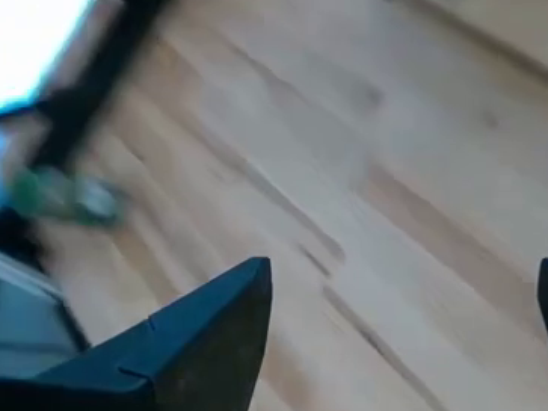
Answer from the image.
[request] What distance is the surface at column 366, row 160 from the camera at (cm)?
[reply] ~42 centimetres
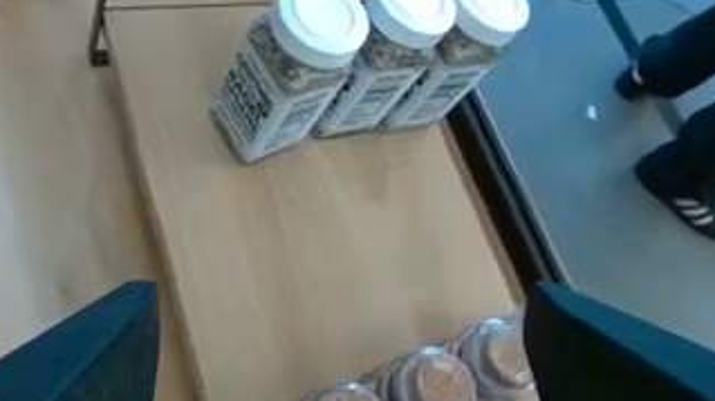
[request] What distance is the surface at column 462, row 39 from the camera at (cm)?
[reply] ~39 centimetres
